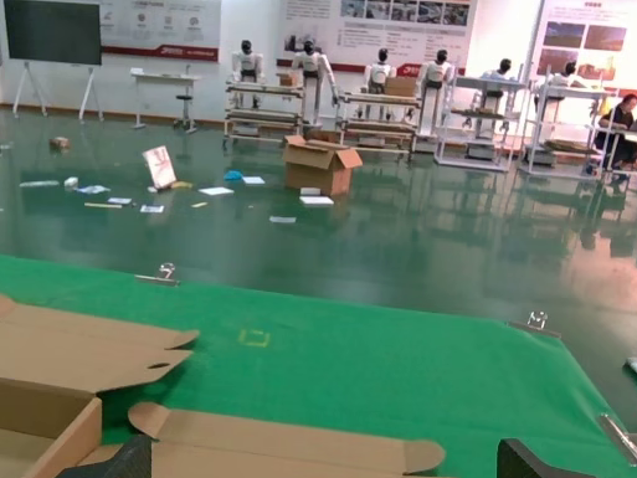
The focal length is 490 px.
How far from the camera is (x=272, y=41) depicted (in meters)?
5.961

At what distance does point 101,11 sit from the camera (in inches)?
229.26

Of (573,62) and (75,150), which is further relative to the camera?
(573,62)

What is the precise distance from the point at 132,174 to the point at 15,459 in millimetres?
4434

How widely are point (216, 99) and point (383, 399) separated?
609.6cm

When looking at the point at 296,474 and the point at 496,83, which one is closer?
the point at 296,474

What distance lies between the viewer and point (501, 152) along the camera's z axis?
5.995m

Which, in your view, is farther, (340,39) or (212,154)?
(340,39)

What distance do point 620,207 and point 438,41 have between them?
2.746 metres

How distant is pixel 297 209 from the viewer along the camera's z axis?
4.043m

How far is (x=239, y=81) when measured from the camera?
598.8 cm

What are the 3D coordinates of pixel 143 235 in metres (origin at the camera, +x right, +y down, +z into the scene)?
(-1.175, -0.025, 3.210)

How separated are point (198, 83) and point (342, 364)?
6.068 m

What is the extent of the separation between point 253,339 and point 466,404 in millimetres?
279

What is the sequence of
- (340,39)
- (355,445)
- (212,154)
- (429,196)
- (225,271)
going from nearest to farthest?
(355,445) < (225,271) < (429,196) < (212,154) < (340,39)

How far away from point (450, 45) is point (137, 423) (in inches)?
244.30

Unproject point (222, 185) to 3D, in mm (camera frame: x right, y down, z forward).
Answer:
(-856, -477, 4316)

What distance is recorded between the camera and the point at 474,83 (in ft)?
18.901

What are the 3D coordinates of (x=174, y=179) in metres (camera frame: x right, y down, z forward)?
(-1.305, -0.540, 4.349)

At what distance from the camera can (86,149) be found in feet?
17.035

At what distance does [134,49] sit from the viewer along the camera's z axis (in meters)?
5.974

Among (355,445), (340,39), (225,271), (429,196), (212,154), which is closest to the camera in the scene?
(355,445)

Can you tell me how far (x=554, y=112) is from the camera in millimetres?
5677
